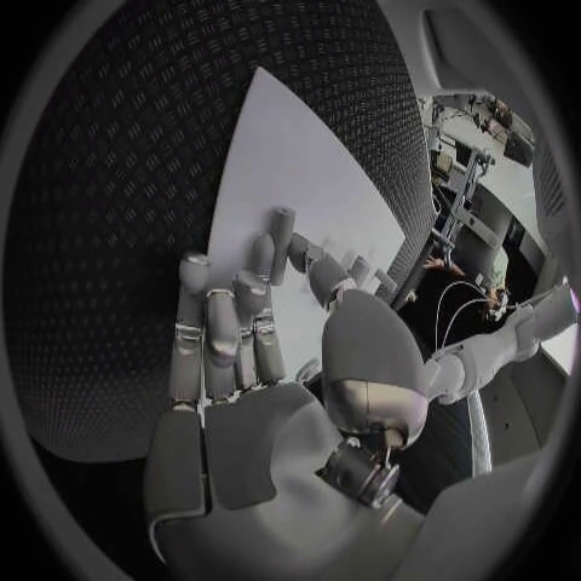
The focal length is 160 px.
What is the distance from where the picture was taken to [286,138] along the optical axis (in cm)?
8.5

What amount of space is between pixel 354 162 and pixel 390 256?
0.236 m

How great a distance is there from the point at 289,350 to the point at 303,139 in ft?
0.720

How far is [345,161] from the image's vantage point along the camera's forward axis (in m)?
0.117

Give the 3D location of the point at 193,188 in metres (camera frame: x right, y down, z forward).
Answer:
(-0.053, -0.047, 0.077)

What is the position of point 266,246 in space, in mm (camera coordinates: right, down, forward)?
(-14, -25, 115)

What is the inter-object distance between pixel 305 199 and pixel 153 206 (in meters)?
0.104

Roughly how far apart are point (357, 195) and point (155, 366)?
0.797ft

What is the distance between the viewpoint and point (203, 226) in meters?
0.092

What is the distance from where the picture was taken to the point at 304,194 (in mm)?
114

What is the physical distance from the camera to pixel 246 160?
0.081 m

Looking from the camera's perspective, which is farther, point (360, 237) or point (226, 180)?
point (360, 237)

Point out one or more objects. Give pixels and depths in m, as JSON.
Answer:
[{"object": "board", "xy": [304, 171], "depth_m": 0.104}]

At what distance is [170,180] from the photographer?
0.068 m

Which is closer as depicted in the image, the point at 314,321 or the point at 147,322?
the point at 147,322

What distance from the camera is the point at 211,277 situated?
106 millimetres

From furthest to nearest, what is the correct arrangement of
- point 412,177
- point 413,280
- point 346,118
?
point 413,280 > point 412,177 > point 346,118

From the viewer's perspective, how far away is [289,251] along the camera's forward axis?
0.425 ft
